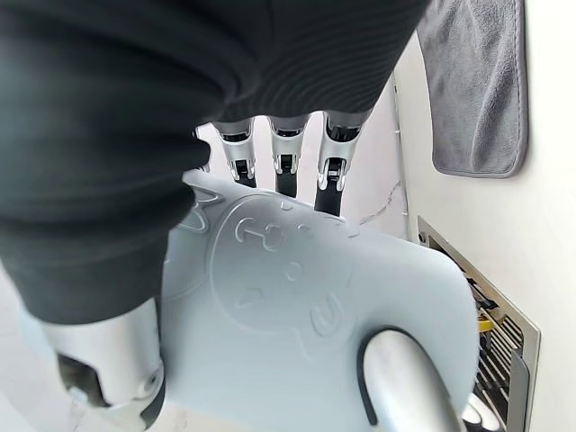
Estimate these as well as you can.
Question: Depth estimate for the spot at x=417, y=248, please. [centimetres] No need to be exact.
Answer: 11 cm

Question: What is the depth value of the spot at x=371, y=354, in centimetres? No need to be exact.
Answer: 9 cm

Question: Based on this photo, what's the distance between the spot at x=449, y=18 and the spot at x=371, y=354, in centimetres? No need to be exact.
Answer: 58 cm

Question: Depth to the spot at x=530, y=239, please. [centimetres] No need to be exact.
Answer: 35 cm

Question: does the camera sit more than 70 cm from the spot at x=449, y=18
True or false?
Answer: False

Question: Okay, how far behind the spot at x=326, y=146 does the spot at x=481, y=13 sit, in centimetres? No need to be exact.
Answer: 22 cm

